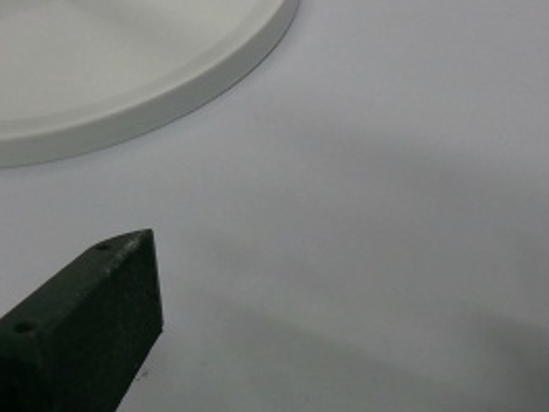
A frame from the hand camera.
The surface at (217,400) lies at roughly 102 mm from the camera.
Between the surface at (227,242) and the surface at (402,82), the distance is 88 mm.
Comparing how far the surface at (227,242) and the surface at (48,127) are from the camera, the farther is the surface at (48,127).
